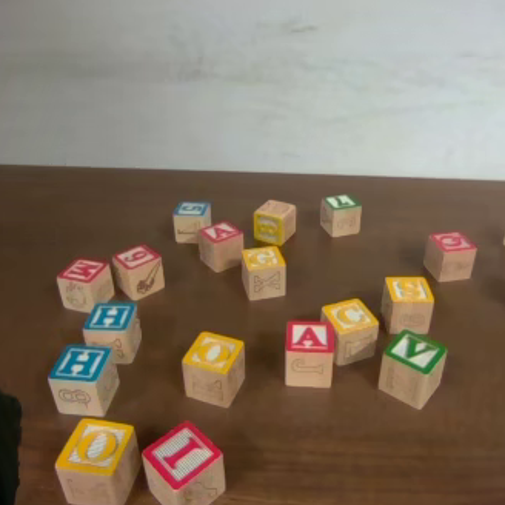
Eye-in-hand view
estimated width of the green-bordered cube at column 414, row 356	3.7 centimetres
Euclidean distance the yellow-faced cube at column 97, row 465 to the red-faced cube at column 83, row 279	17.0 centimetres
